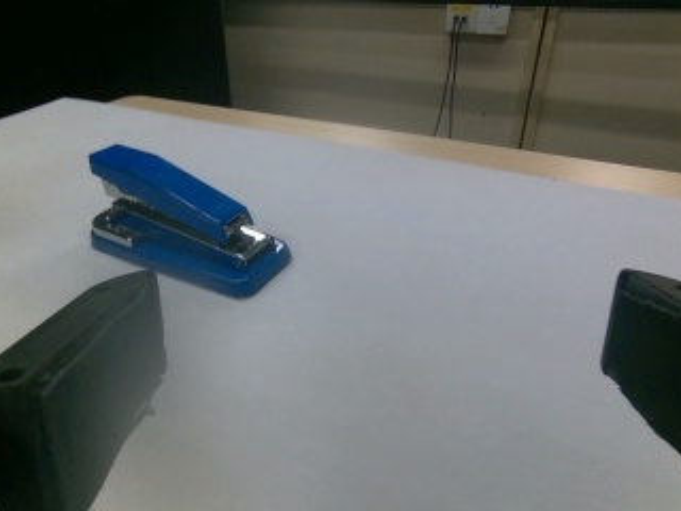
(1) between point (32, 182) and point (490, 484) which is further from camera
a. point (32, 182)
b. point (490, 484)
Solution: a.
(2) between point (488, 28) and point (552, 171) which is further from camera
a. point (488, 28)
b. point (552, 171)
Solution: a.
(3) between point (471, 205) and point (484, 96) which is further from camera
a. point (471, 205)
b. point (484, 96)
Solution: b.
(4) Need depth of point (403, 420) from the camera.
a. 18.4 centimetres
b. 12.7 centimetres
c. 39.0 centimetres
d. 26.8 centimetres
Solution: a.
(5) Could you work out the distance between point (32, 182) and point (490, 484)?
a. 24.6 centimetres
b. 41.5 centimetres
c. 69.9 centimetres
d. 14.6 centimetres
Solution: b.
